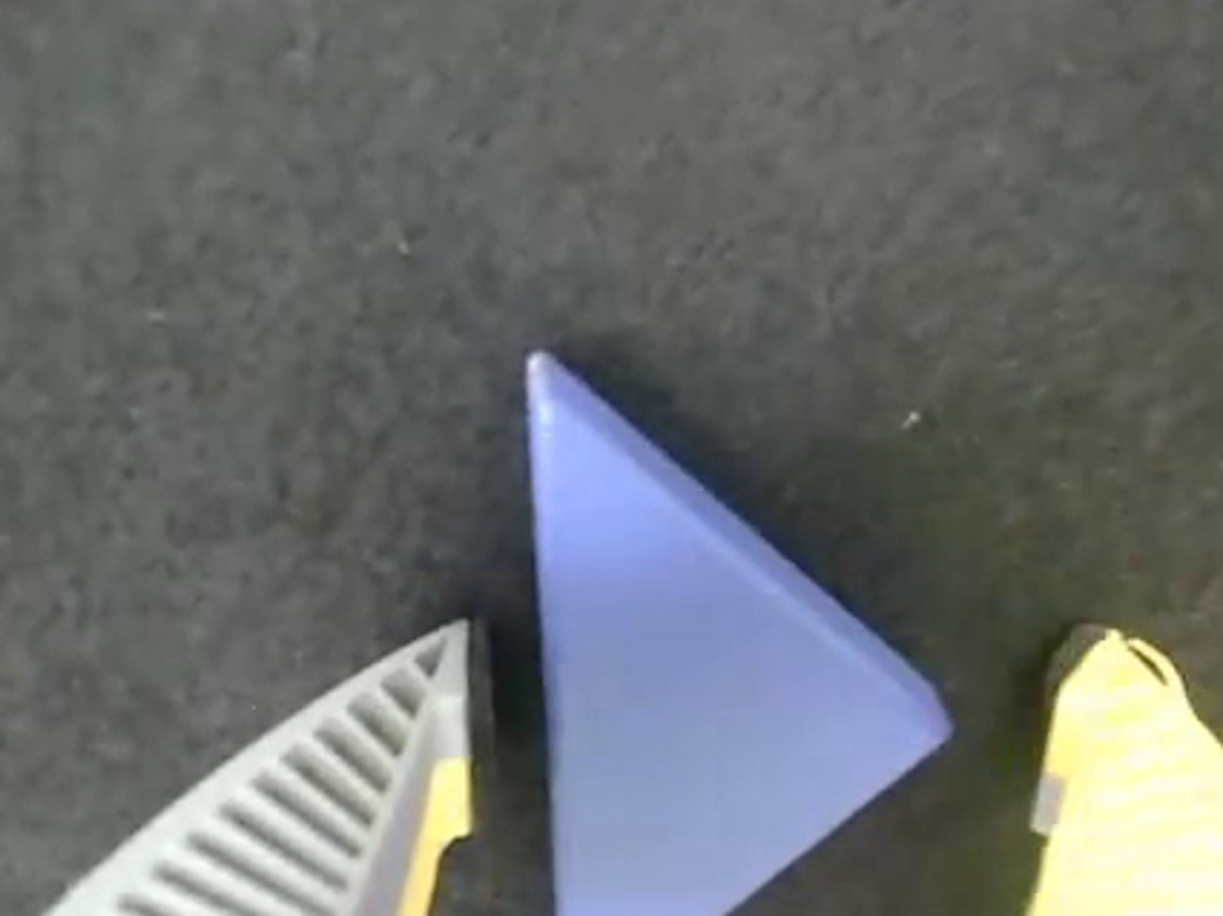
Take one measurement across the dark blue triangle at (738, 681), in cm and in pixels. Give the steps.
True size: about 3.3 cm
Edges: (544, 692), (919, 671)
Apparent size = sqrt((919 - 544)^2 + (692 - 671)^2) = 376 px
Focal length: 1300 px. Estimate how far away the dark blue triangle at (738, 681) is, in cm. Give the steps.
Depth = focal length * true size / apparent size = 1300 * 3.3 / 376 = 11.4 cm
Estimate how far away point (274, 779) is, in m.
0.100
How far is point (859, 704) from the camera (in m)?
0.112
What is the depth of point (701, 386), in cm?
10.3
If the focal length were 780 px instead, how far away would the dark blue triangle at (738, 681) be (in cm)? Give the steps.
Depth = focal length * true size / apparent size = 780 * 3.3 / 376 = 6.8 cm
